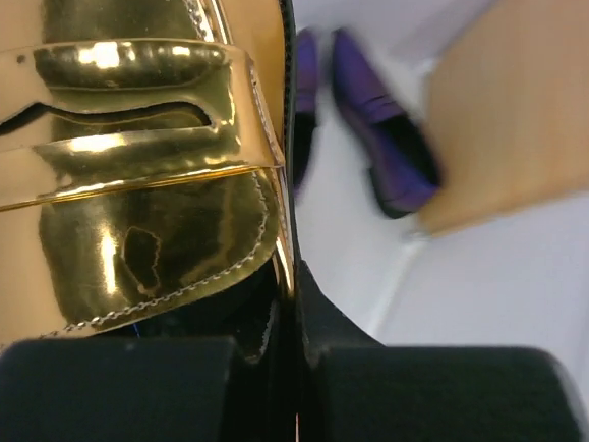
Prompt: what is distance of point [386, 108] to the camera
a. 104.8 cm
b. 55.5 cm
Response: b. 55.5 cm

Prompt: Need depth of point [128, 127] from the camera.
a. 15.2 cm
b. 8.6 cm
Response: b. 8.6 cm

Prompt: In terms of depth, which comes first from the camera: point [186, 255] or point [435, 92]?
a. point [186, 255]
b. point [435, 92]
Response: a. point [186, 255]

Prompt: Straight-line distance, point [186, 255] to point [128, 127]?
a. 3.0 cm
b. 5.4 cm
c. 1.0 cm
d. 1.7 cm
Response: a. 3.0 cm

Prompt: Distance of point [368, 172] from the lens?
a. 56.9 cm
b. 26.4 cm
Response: a. 56.9 cm

